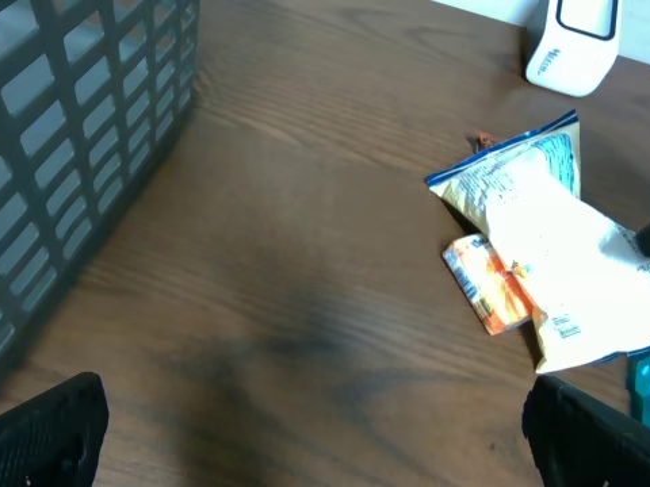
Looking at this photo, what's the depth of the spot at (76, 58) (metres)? Roughly 0.185 m
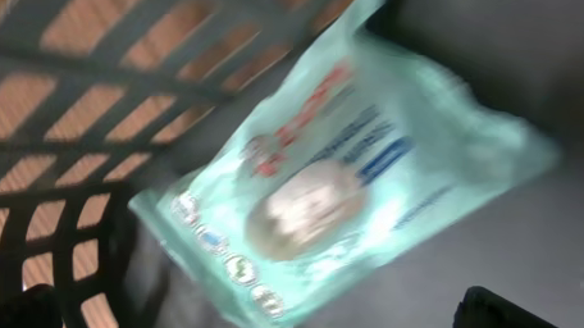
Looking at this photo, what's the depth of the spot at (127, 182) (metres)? Roughly 0.174 m
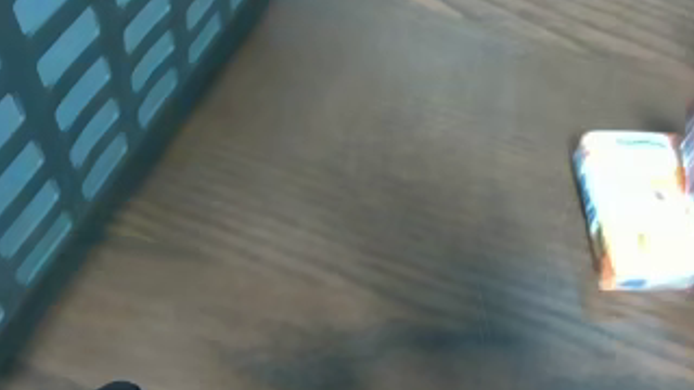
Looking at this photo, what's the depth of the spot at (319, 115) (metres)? Roughly 0.351 m
